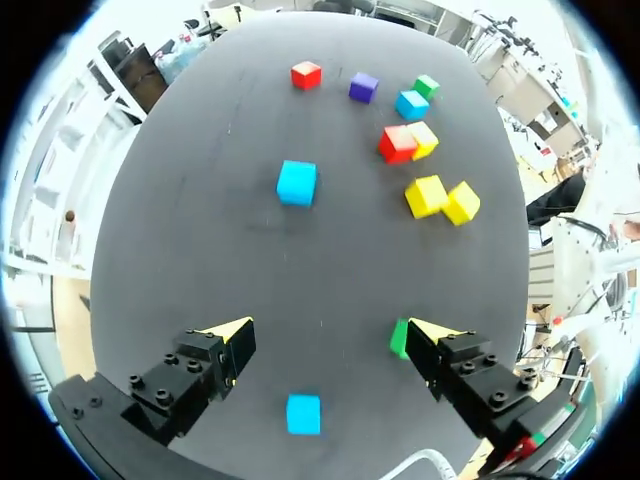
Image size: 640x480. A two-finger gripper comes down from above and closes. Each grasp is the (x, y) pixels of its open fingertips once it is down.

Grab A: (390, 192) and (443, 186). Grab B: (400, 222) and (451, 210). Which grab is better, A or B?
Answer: A

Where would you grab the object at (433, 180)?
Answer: [[422, 167], [427, 238]]

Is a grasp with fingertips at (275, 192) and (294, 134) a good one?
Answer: No

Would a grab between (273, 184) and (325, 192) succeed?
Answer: Yes

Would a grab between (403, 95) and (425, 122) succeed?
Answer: Yes

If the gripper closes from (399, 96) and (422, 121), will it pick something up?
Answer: Yes

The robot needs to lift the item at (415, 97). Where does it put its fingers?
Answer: [[395, 92], [424, 127]]

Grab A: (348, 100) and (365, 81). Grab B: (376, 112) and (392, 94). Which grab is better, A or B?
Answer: A

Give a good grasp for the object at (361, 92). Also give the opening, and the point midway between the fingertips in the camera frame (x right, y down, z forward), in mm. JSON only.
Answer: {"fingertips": [[344, 86], [381, 99]], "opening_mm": 54, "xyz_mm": [46, -211, 234]}

